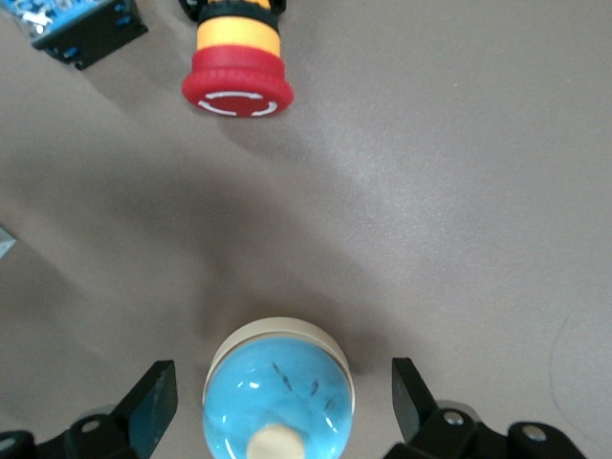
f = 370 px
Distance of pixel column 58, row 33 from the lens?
The depth is 118 millimeters.
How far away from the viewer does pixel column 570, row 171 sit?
Approximately 158 millimeters.
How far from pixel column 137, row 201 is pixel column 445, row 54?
About 139 millimeters, straight-line.
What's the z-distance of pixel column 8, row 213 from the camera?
That's 149 millimeters.
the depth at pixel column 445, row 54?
Depth: 150 millimeters.
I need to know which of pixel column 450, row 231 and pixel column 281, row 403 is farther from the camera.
Looks like pixel column 450, row 231.
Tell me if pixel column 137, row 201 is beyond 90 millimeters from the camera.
yes
